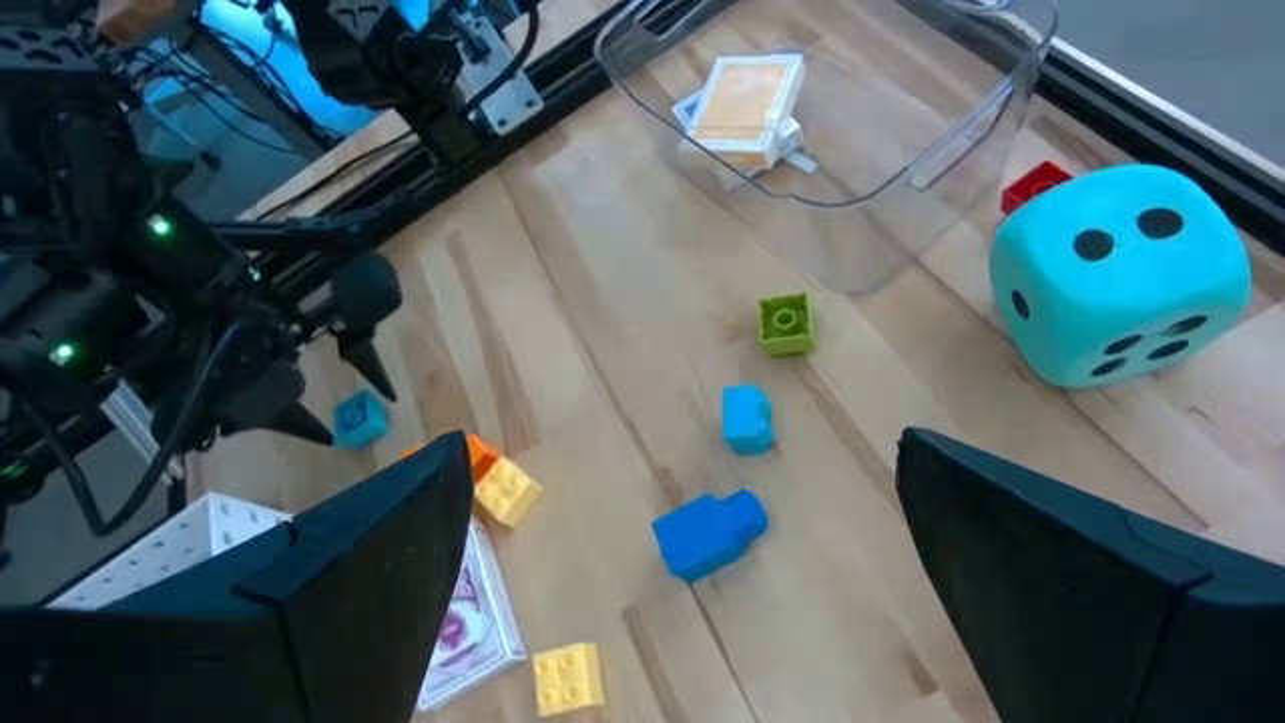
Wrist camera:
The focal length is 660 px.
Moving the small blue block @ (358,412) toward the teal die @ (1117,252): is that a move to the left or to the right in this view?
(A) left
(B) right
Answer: B
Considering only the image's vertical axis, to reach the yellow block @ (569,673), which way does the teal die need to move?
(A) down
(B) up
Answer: A
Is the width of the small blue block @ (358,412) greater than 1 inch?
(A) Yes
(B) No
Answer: A
